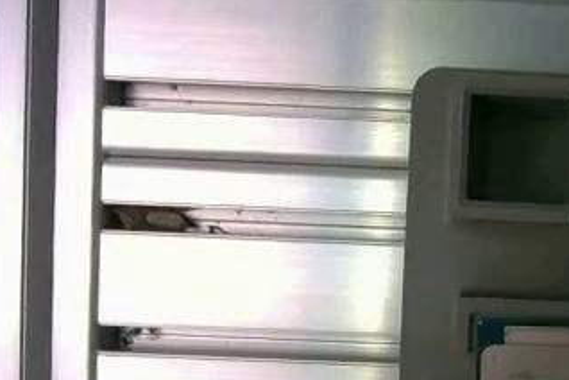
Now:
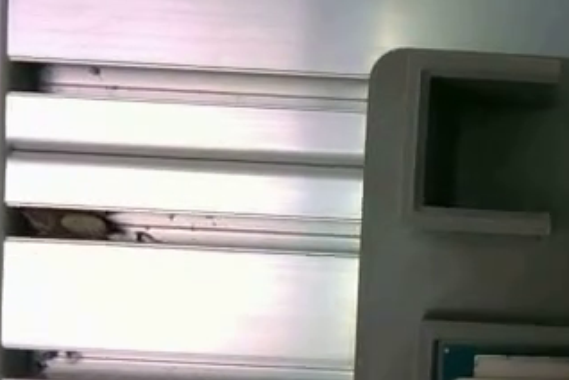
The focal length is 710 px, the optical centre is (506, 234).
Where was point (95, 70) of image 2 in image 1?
[174, 87]
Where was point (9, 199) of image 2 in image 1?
[105, 198]
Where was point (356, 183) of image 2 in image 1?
[398, 182]
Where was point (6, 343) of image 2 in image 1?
[102, 321]
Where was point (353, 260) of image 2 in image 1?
[397, 248]
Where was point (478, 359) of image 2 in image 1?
[508, 329]
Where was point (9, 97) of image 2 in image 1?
[105, 111]
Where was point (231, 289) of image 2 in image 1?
[293, 273]
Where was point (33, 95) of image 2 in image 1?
[123, 109]
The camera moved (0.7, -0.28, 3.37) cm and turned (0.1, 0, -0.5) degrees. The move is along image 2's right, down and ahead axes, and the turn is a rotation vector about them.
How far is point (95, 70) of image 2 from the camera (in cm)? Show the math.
In image 1: (174, 87)
Lens distortion: small
Without the rotation = (174, 87) rotated by (-0.1, 0, 0.5) degrees = (175, 85)
Parallax in x = 175 - 95 = 80 px
Pixels from centre = 175 - 506 = -331 px
Depth = (focal length × move right - pixels from centre × move ahead) / parallax = (710 × 0.7 - (-331) × 3.37) / 80 = (497 - (-1115.47)) / 80 = 1612.47 / 80 = 20.2 cm
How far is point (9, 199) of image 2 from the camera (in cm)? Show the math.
In image 1: (105, 198)
Lens distortion: too large to triangulate
Depth ≈ 19.3 cm
